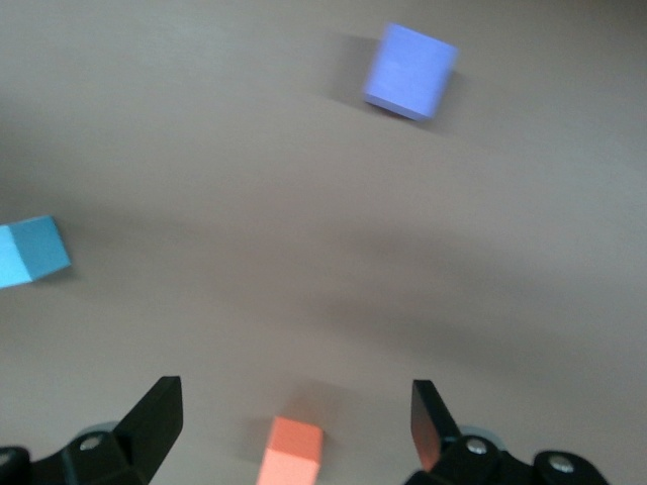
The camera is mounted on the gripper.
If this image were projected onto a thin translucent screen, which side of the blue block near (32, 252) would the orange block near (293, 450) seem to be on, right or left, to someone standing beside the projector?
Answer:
right
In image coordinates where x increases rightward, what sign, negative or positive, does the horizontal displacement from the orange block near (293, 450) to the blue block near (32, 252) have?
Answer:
negative
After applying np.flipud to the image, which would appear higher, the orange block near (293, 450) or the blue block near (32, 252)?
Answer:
the orange block
